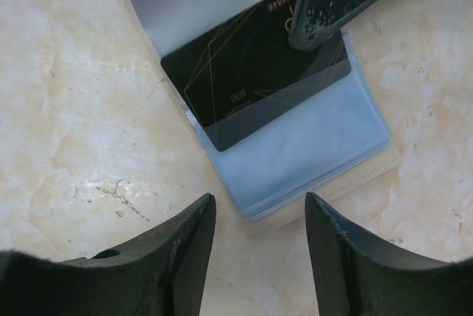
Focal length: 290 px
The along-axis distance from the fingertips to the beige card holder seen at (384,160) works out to 0.03 m.
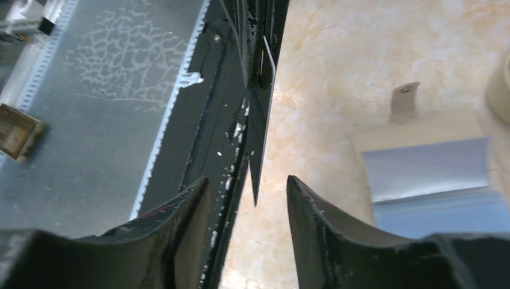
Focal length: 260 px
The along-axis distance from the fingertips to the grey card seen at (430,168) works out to 0.04 m.
